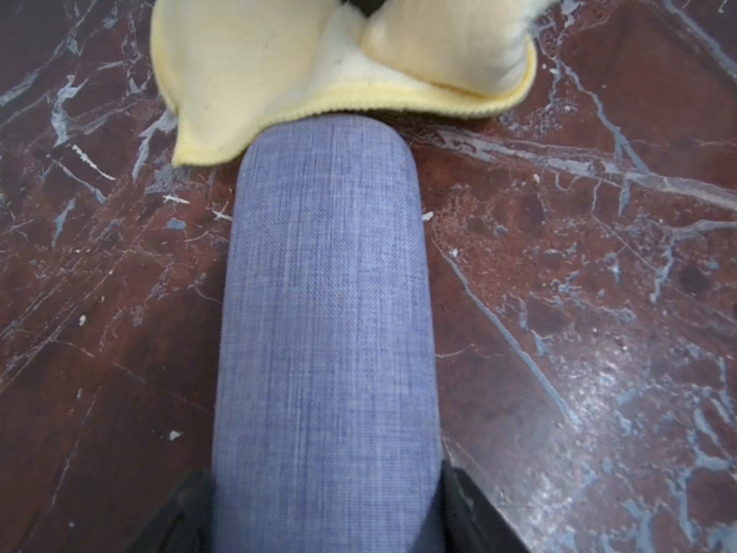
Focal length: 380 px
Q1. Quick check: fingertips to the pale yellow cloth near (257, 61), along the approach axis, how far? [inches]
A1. 4.0 in

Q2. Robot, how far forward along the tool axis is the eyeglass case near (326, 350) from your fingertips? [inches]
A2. 0.5 in

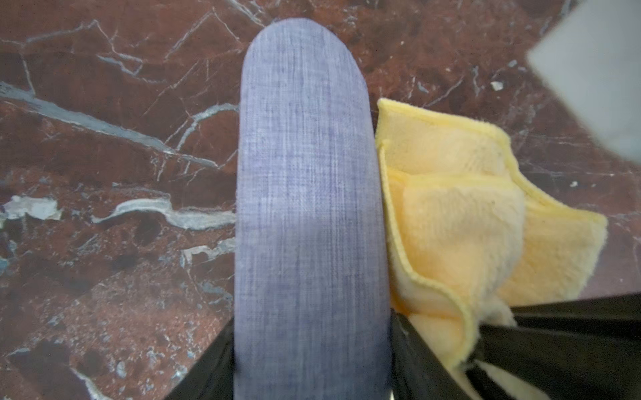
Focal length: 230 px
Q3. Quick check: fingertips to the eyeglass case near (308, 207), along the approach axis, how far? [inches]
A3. 0.2 in

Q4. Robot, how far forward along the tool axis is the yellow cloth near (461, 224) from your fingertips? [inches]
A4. 0.4 in

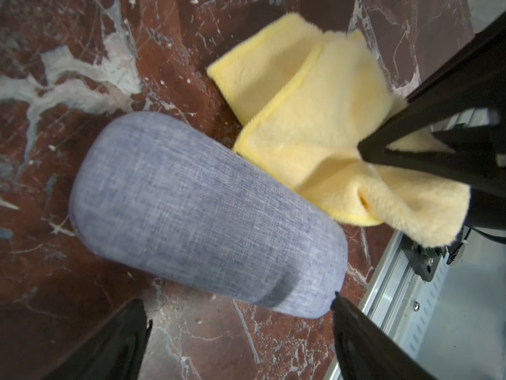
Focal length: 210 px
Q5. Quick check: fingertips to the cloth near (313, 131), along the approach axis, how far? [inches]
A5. 2.3 in

